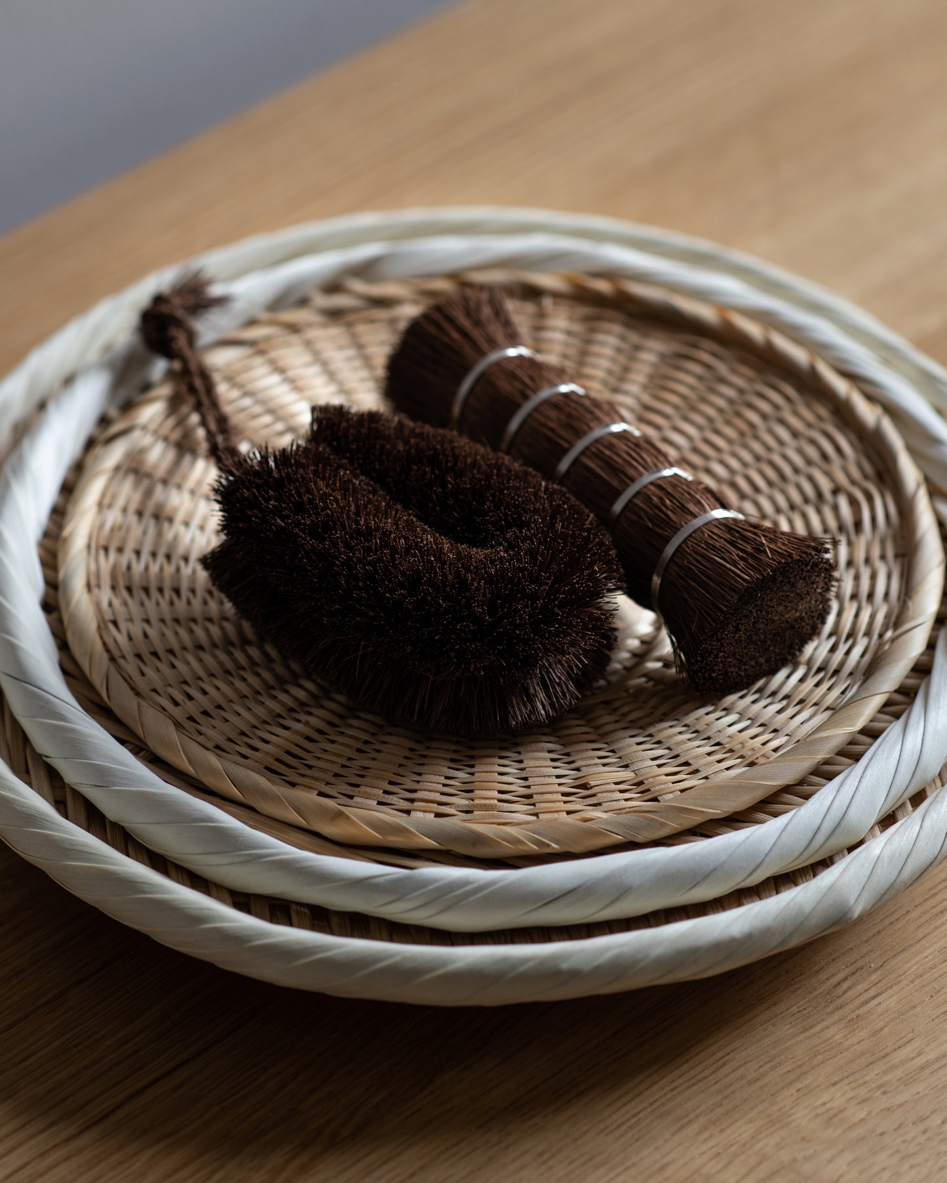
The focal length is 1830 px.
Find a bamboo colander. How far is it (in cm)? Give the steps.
Position in the image: (639, 705)
Edges: (65, 622), (941, 551)
Span in pixels = sqrt((941 - 65)**2 + (622 - 551)**2) = 879 px
Physical span ~ 22.4 cm
Depth = focal length * physical span / span in pixels = 1830 * 22.4 / 879 = 46.6 cm
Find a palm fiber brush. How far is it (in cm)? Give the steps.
Position in the image: (404, 557)
Edges: (141, 327), (592, 682)
Span in pixels = sqrt((592 - 141)**2 + (682 - 327)**2) = 574 px
Physical span ~ 13.7 cm
Depth = focal length * physical span / span in pixels = 1830 * 13.7 / 574 = 43.7 cm
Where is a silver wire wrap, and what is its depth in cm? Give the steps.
Position in the image: (677, 543)
Edges: (651, 606), (716, 510)
Span in pixels = sqrt((716 - 651)**2 + (606 - 510)**2) = 116 px
Physical span ~ 2.8 cm
Depth = focal length * physical span / span in pixels = 1830 * 2.8 / 116 = 44.2 cm
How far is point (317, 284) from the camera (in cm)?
54.4
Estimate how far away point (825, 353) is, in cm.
51.5
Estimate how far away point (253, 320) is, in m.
0.54
